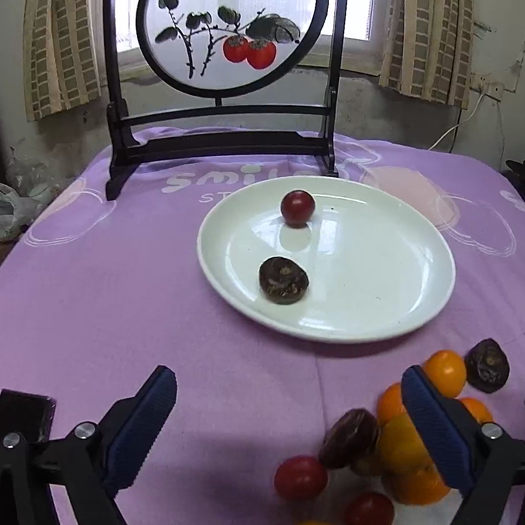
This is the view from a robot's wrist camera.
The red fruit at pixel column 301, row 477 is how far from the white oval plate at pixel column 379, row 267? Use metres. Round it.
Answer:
0.22
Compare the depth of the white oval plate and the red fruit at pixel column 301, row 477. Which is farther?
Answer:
white oval plate
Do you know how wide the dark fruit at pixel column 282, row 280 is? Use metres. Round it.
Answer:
0.04
